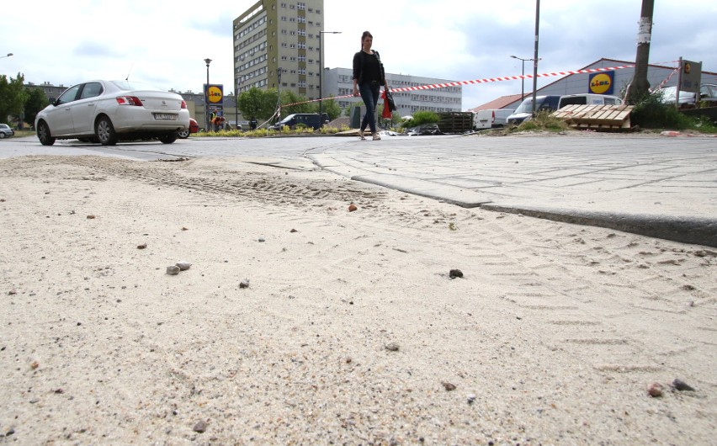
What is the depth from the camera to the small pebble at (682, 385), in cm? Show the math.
Edges: (673, 379), (695, 391)
Actual size across the view ~ 6.3 cm
Size in pixels = sqrt((695 - 673)**2 + (391 - 379)**2) = 25 px
Focal length ~ 500 px
Distance from the camera = focal length * actual size / size in pixels = 500 * 6.3 / 25 = 126.0 cm
